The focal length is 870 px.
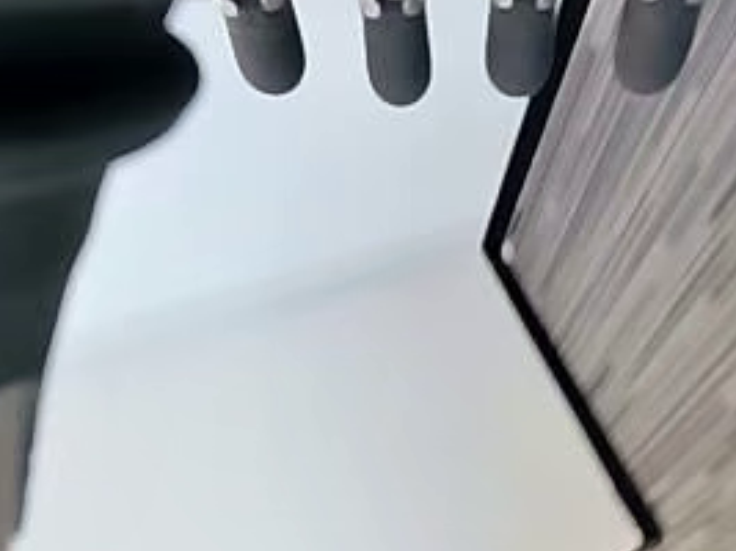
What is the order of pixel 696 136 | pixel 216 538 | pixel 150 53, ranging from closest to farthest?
pixel 150 53, pixel 696 136, pixel 216 538

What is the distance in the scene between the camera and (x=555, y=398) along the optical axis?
147.0cm

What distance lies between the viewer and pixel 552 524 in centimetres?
137.2

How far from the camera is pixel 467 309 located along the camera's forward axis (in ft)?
4.953

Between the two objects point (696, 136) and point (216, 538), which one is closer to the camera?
point (696, 136)

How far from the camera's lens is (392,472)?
1.356m

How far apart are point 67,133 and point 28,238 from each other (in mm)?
11

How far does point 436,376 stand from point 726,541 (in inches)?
19.25

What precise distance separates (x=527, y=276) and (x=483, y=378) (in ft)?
0.689

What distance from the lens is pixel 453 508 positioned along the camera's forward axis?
135.2 centimetres

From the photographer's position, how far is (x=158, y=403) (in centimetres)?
133.1

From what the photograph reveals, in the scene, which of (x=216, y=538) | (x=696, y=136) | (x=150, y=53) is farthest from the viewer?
(x=216, y=538)

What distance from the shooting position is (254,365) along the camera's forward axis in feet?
4.559

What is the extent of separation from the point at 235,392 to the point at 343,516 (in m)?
0.249

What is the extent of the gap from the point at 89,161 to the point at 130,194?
1075 mm

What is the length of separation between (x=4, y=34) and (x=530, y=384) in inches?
57.28

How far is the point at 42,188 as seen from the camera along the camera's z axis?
0.228ft

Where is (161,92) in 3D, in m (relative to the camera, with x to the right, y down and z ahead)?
(-0.017, -0.015, 0.072)

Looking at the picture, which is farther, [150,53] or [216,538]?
[216,538]

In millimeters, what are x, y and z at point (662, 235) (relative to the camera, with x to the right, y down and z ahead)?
(398, -54, 1162)

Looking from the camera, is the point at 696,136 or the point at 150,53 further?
the point at 696,136

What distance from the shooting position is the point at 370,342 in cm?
144.4

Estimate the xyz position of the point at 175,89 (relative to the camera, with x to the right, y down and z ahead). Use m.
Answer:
(-0.016, -0.016, 0.074)
